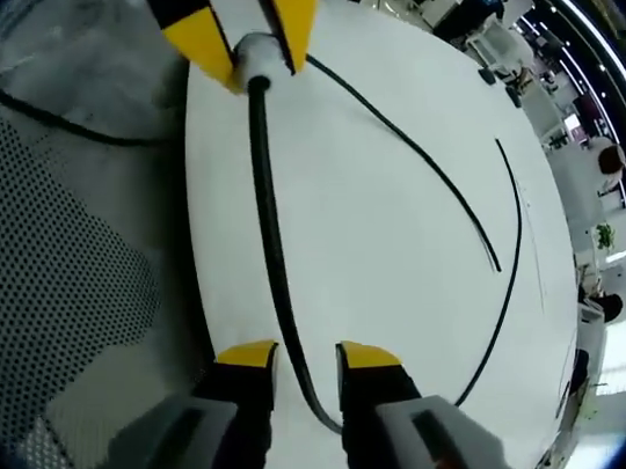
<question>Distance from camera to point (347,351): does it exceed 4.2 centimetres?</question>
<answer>yes</answer>
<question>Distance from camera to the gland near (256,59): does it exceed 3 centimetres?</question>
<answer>yes</answer>
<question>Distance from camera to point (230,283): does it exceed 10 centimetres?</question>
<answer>yes</answer>
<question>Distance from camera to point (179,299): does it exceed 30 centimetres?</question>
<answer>no</answer>
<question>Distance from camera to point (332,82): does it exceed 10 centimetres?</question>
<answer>yes</answer>
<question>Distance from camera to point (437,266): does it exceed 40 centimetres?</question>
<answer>no</answer>
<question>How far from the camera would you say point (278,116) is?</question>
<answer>20.7 centimetres</answer>
